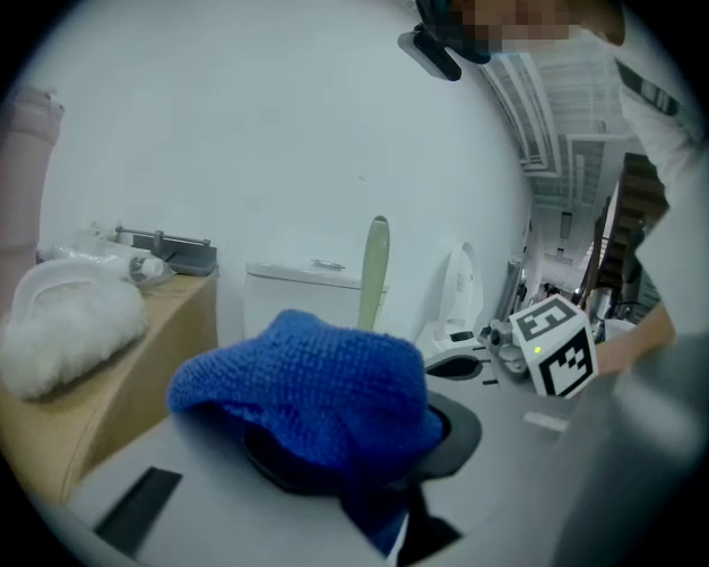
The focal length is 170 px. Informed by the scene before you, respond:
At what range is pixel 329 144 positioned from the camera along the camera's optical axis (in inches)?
18.83

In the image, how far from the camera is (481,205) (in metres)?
1.011

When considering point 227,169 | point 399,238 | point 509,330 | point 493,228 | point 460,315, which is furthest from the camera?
point 493,228

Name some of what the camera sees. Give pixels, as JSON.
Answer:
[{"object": "cloth", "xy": [312, 387]}]

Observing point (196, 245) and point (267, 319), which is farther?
point (196, 245)

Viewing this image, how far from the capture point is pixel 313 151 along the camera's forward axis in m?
0.464

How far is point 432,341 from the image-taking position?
80.2cm

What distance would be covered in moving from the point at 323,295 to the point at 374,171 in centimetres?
51.9

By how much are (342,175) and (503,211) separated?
1697 millimetres

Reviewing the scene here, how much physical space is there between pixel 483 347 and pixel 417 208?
0.703 meters

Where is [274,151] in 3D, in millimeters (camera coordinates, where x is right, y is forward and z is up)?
(-241, 411, 399)

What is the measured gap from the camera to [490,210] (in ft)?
3.620

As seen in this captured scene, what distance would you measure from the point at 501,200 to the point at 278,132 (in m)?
1.814

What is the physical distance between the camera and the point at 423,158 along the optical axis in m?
0.670

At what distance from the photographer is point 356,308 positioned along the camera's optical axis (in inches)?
17.10

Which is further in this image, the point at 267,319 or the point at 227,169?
the point at 227,169

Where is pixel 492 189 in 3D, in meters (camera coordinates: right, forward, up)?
(1.126, 1.066, 0.773)

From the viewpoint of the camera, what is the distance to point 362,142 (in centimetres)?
52.6
